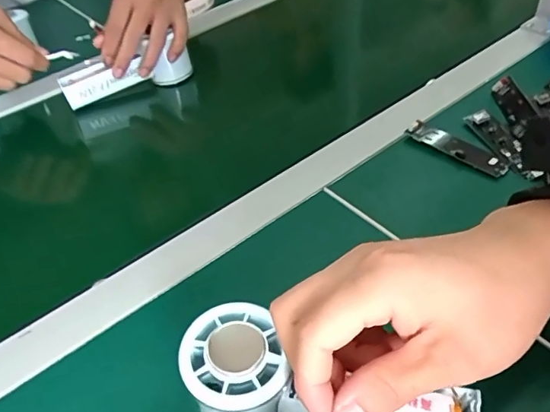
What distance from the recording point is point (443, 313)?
0.658 ft

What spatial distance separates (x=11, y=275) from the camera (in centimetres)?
122.7

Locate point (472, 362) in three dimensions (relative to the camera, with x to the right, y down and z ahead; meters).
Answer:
(0.083, 0.066, 0.201)

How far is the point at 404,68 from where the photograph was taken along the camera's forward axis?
5.521ft

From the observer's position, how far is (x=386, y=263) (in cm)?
20.3

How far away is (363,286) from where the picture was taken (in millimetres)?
204

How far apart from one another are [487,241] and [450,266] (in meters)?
0.036

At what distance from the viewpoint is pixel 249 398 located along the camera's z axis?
0.224m

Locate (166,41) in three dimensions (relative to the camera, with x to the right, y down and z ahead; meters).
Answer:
(-0.118, -0.179, 0.516)

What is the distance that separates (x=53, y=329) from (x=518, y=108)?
0.439 metres

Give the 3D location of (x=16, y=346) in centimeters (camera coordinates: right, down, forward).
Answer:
(-17.6, 9.6, 32.1)

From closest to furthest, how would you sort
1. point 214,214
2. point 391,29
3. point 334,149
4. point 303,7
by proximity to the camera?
1. point 214,214
2. point 334,149
3. point 303,7
4. point 391,29

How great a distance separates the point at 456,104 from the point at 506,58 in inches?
6.06

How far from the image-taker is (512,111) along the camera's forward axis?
1.482 ft

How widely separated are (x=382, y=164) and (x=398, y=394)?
25.5 centimetres

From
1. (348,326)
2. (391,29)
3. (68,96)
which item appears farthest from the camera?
(391,29)

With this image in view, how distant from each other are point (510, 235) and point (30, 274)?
127.2 centimetres

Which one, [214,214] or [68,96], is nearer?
[214,214]

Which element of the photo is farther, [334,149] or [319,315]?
[334,149]

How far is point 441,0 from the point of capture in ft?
5.093

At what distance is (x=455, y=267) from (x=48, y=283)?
1.299m

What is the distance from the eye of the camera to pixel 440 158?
1.382 feet

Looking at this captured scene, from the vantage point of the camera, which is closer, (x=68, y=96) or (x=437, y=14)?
(x=68, y=96)
